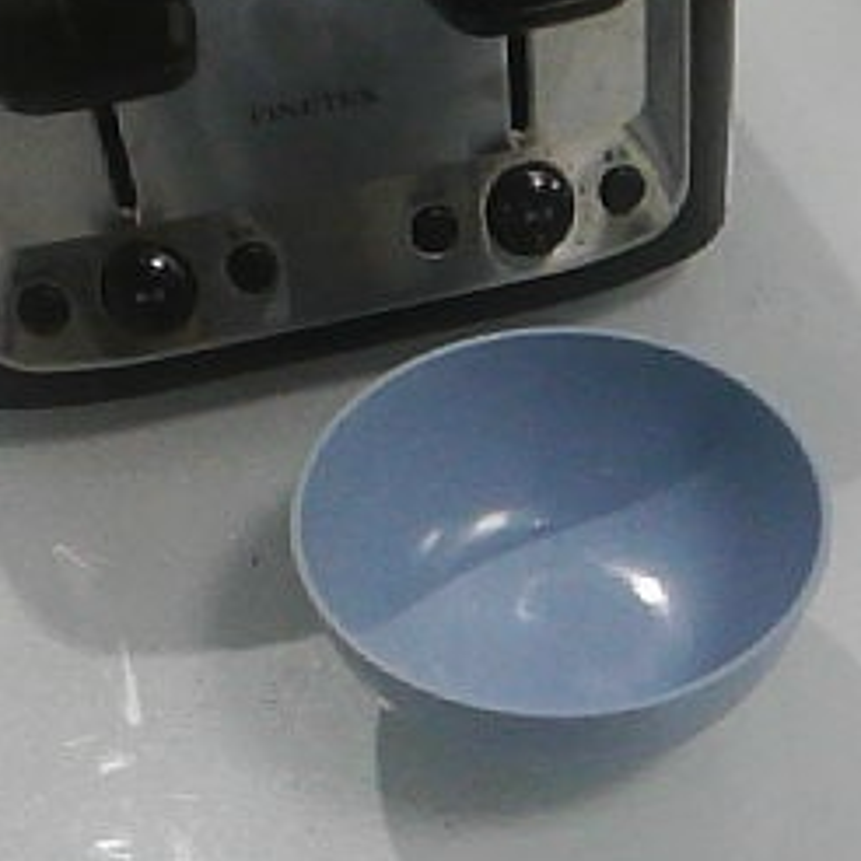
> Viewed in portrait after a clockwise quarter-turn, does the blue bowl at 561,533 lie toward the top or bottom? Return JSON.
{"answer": "bottom"}
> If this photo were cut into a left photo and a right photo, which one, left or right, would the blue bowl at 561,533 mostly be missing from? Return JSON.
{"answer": "left"}
